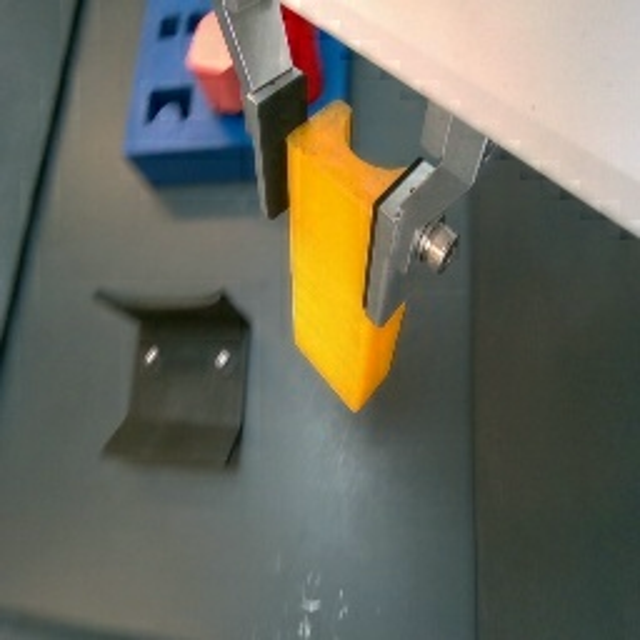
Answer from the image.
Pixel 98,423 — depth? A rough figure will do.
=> Approximately 15in.
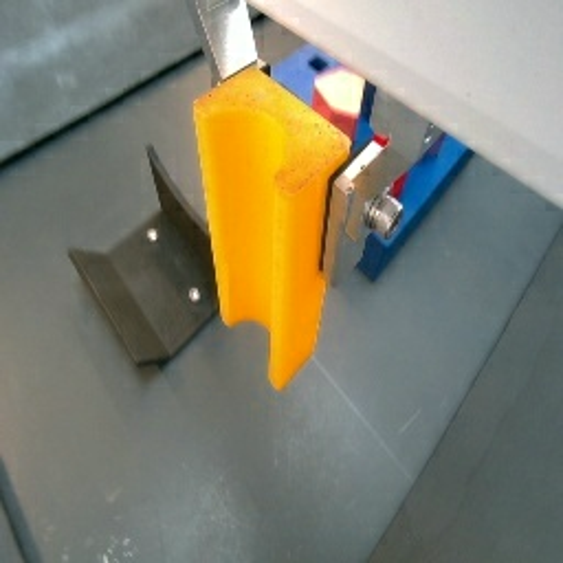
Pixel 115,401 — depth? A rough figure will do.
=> Approximately 12in.
